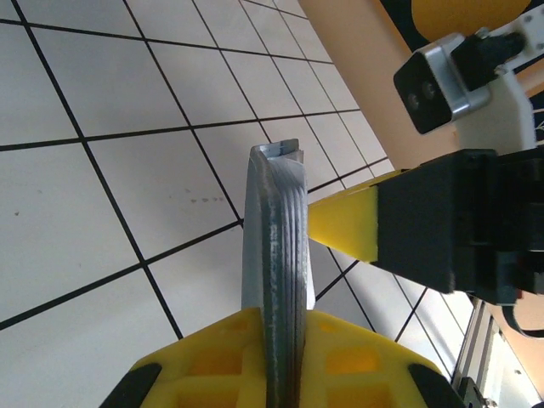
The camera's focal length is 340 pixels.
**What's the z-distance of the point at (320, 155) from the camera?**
44.9 cm.

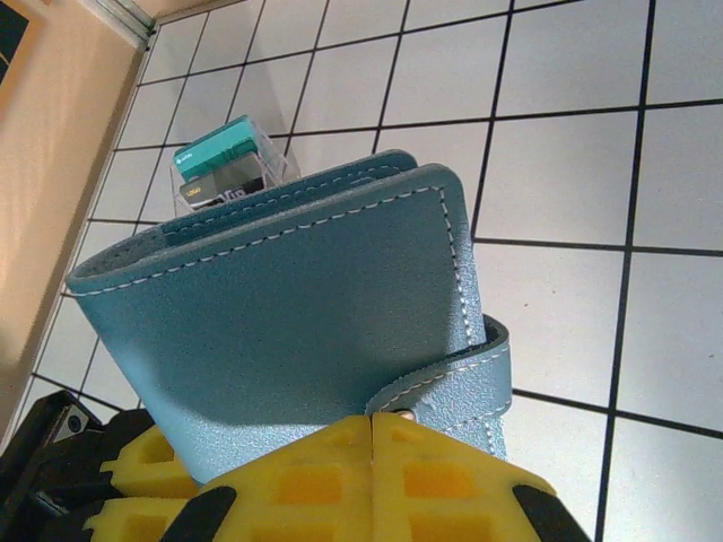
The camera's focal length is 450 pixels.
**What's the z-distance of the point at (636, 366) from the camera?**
25.6 cm.

